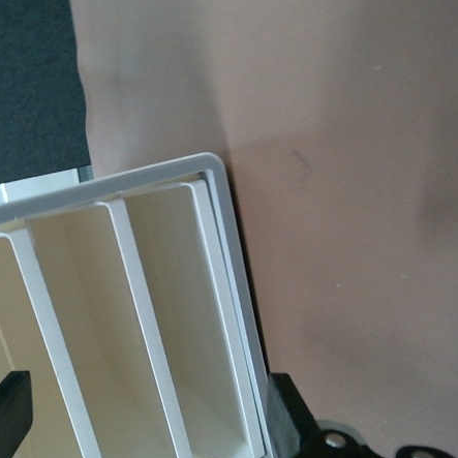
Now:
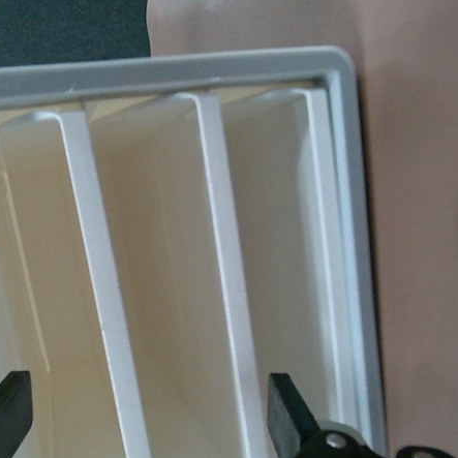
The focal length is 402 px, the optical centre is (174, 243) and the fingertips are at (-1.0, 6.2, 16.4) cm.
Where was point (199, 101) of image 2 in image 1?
[110, 207]
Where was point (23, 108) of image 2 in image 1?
out of view
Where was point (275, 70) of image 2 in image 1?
[163, 177]
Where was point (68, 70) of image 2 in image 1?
[11, 207]
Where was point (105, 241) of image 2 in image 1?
[50, 308]
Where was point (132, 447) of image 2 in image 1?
[87, 451]
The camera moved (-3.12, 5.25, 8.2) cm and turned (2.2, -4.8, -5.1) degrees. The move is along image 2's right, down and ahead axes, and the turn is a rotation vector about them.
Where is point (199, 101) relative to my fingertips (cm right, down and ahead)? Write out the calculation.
In image 1: (110, 207)
Lens distortion: small
Corrected for the turn = (110, 207) rotated by (-2.2, 4.8, 5.1) degrees = (147, 219)
Shift in y = 219 - 101 = 118 px
Pixels from centre = 219 - 243 = -24 px
Depth = (focal length * move down - pixels from centre * move ahead) / shift = (402 * 5.25 - (-24) * 8.2) / 118 = (2110.5 - (-196.8)) / 118 = 2307.3 / 118 = 19.6 cm
Right of the camera = (x - centre x) * depth / focal length = (199 - 174) * 19.6 / 402 = 1.2 cm
Down from the camera = (y - centre y) * depth / focal length = (101 - 243) * 19.6 / 402 = -6.9 cm
From the fingertips = (right, down, depth) - fingertips = (1.2, -6.9, 19.6) - (-1.0, 6.2, 16.4) = (2.2, -13.1, 3.2) cm
If I closed now, would that point be between the fingertips? no
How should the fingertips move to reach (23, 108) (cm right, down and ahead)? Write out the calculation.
In image 1: out of view, so can't triangulate
Estimated depth: about 17.2 cm
Right of the camera = (x - centre x) * depth / focal length = (23 - 174) * 17.2 / 402 = -6.5 cm
Down from the camera = (y - centre y) * depth / focal length = (108 - 243) * 17.2 / 402 = -5.8 cm
From the fingertips = (right, down, depth) - fingertips = (-6.5, -5.8, 17.2) - (-1.0, 6.2, 16.4) = (-5.5, -12.0, 0.8) cm
If I closed now, would that point be between the fingertips? no
